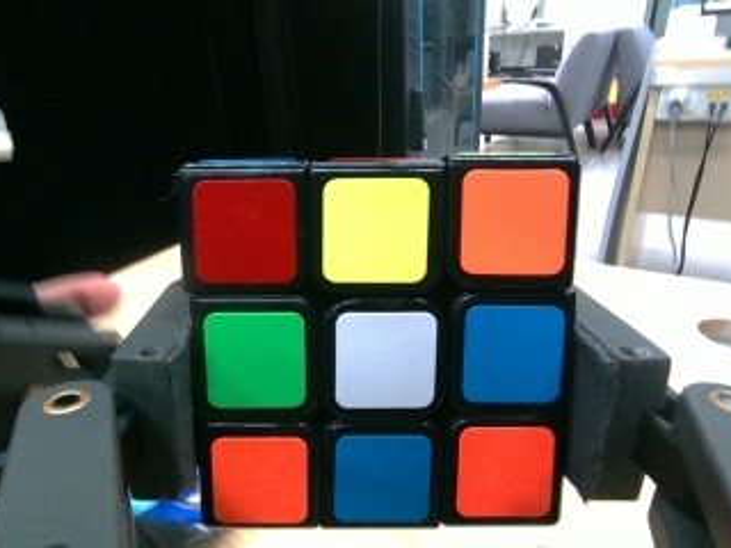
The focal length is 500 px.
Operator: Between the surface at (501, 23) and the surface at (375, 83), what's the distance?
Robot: approximately 379.9 cm
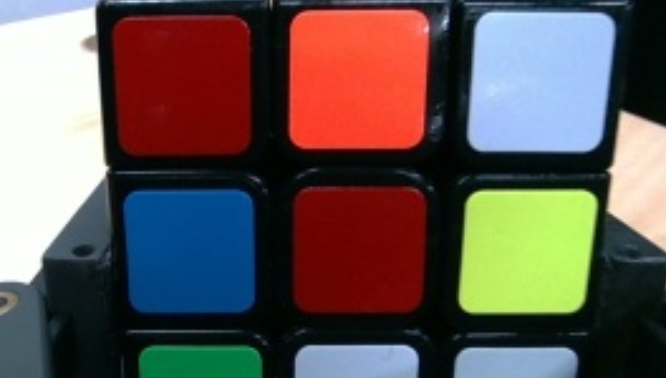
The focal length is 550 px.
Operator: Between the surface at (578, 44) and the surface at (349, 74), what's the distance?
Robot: approximately 2.5 cm
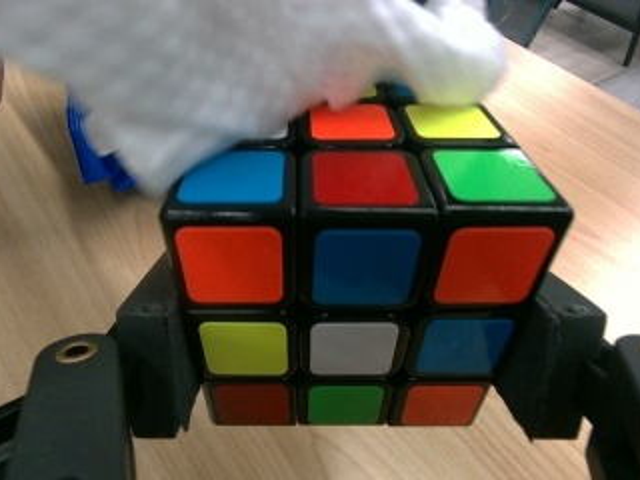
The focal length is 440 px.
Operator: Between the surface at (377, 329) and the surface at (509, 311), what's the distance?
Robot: approximately 2.3 cm
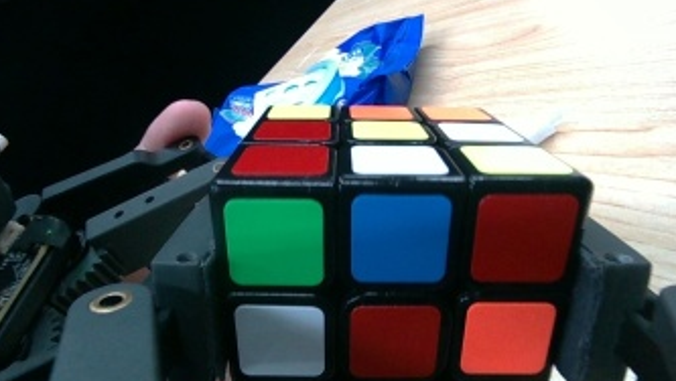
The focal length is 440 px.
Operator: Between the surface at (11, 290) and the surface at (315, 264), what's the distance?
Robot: approximately 9.6 cm
